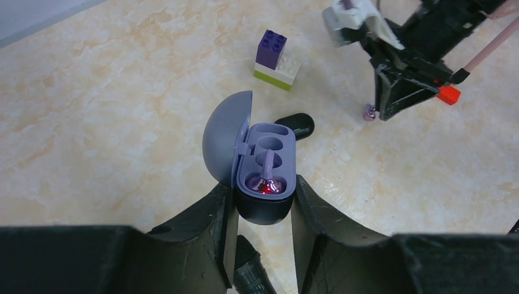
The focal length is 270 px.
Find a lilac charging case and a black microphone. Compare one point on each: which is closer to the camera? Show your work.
Lilac charging case: at (237, 144), depth: about 12.2 cm
Black microphone: at (251, 278), depth: about 30.4 cm
Depths: 12.2 < 30.4
Answer: lilac charging case
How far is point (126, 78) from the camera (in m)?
0.41
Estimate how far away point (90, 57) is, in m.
0.41
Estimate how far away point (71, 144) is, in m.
0.37
